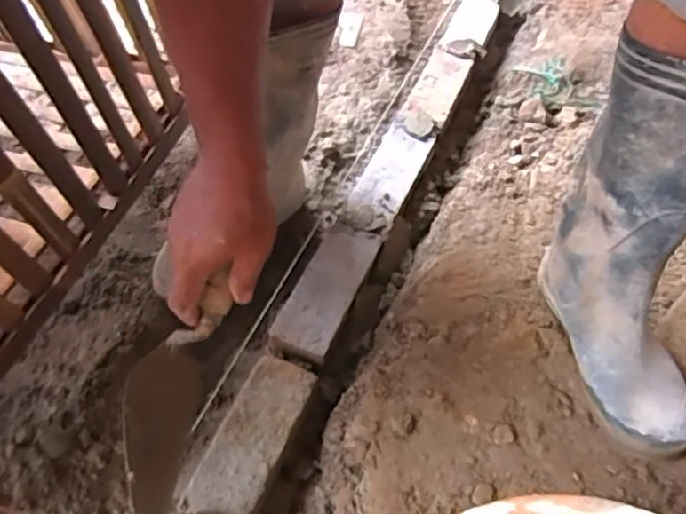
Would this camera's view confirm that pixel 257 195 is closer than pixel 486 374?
Yes

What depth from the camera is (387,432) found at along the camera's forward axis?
62.7 cm

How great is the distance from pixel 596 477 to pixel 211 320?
0.421 m

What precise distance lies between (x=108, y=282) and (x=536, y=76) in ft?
2.544

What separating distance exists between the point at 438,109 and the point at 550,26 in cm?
33.7

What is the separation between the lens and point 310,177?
3.104 feet

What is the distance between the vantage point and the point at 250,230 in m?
0.452

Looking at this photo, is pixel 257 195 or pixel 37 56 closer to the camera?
pixel 257 195

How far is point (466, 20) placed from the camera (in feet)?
3.807

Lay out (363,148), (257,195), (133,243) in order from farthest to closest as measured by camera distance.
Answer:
(363,148), (133,243), (257,195)

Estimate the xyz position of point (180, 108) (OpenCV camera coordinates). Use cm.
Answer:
(-22.4, -20.1, 81.6)

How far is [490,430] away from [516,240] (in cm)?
28.4

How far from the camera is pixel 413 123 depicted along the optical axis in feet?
3.100

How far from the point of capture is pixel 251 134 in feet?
1.435

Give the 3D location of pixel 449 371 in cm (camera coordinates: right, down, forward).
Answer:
(12.0, 13.2, 67.2)

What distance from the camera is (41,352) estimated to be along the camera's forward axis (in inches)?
29.40

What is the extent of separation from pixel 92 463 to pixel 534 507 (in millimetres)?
518

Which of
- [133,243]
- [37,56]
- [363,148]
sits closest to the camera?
[37,56]

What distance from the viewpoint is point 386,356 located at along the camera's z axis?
702 mm

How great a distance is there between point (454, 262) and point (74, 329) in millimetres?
505

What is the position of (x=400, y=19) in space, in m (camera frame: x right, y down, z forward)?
(0.109, -0.459, 1.184)

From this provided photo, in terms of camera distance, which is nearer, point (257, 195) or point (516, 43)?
point (257, 195)

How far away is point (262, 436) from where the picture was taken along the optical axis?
0.634 metres
